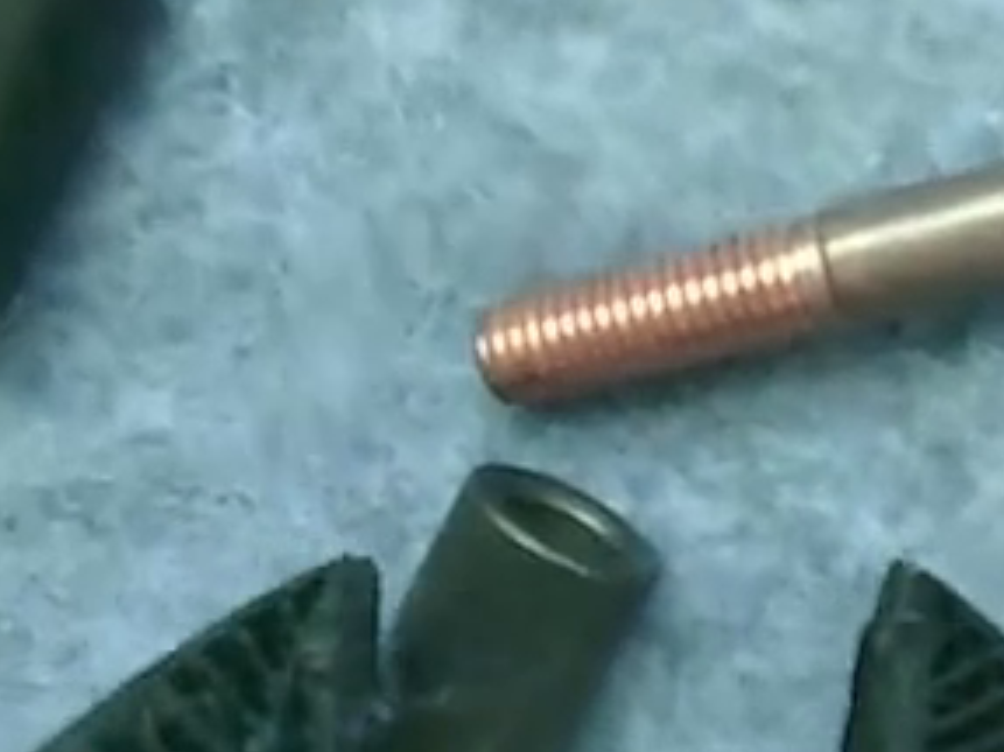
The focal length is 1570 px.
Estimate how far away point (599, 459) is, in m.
0.13
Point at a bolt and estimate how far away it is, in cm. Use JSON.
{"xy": [977, 218], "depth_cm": 11.6}
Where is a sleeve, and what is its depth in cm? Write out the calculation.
Pixel: (477, 683)
Edges: (391, 651), (571, 745)
Apparent size = √((571 - 391)² + (745 - 651)²) = 203 px
Actual size ≈ 1.6 cm
Distance = focal length × actual size / apparent size = 1570 × 1.6 / 203 = 12.4 cm
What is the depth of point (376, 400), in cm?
13.9
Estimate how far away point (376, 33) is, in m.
0.14
